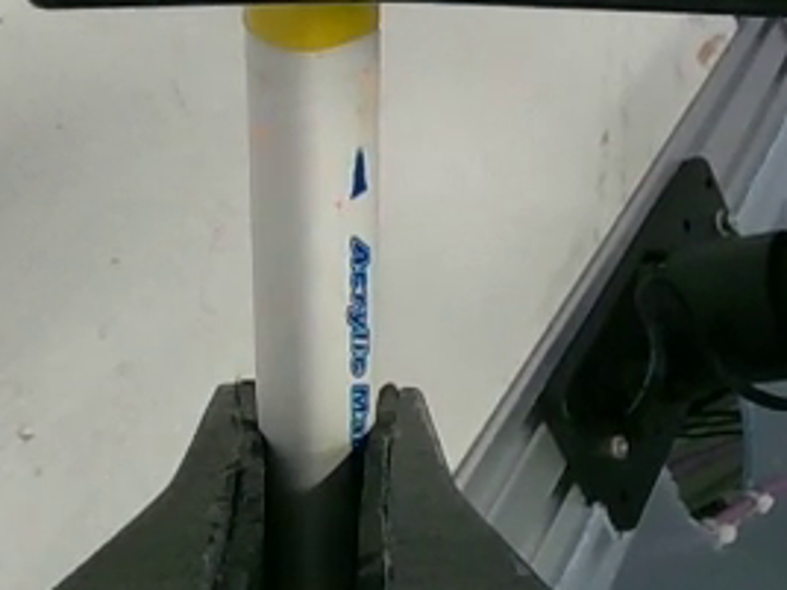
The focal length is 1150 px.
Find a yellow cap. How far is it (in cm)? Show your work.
Location: (286, 24)
Edges: (251, 30), (377, 25)
Apparent size = sqrt((377 - 251)^2 + (30 - 25)^2) = 126 px
True size ≈ 1.1 cm
Depth = focal length * true size / apparent size = 1150 * 1.1 / 126 = 10.0 cm
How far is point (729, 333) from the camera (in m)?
0.451
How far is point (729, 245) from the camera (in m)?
0.470
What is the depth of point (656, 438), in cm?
47.2
